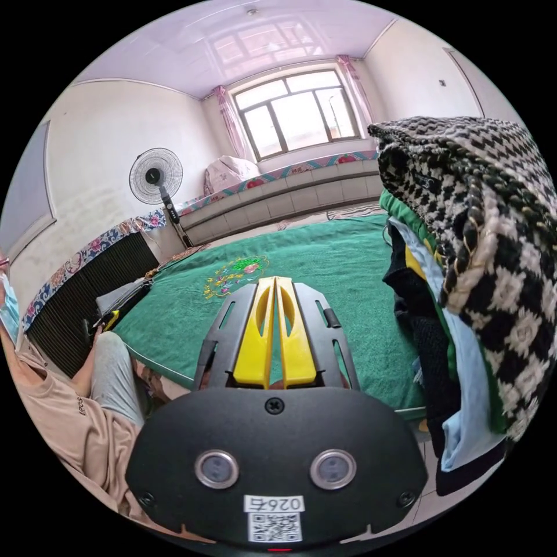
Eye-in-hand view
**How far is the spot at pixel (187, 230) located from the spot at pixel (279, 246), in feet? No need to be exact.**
6 ft or so.

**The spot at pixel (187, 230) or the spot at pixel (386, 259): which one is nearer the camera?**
The spot at pixel (386, 259) is nearer.

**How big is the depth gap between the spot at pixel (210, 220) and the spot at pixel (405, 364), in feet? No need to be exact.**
About 5 ft further away.

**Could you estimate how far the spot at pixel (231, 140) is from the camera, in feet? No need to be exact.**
It's roughly 9 ft from the lens.

